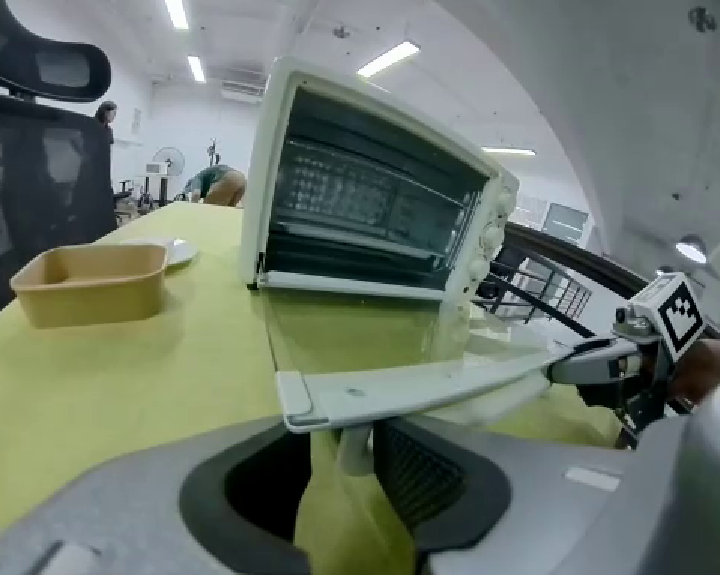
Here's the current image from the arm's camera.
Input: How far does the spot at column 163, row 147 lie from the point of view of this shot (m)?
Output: about 3.50 meters
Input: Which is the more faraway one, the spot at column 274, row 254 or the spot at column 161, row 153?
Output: the spot at column 161, row 153
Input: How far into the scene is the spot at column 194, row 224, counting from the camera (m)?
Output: about 0.51 meters
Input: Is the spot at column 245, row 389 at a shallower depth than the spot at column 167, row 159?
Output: yes
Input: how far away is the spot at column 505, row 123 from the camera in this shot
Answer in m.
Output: about 3.24 meters
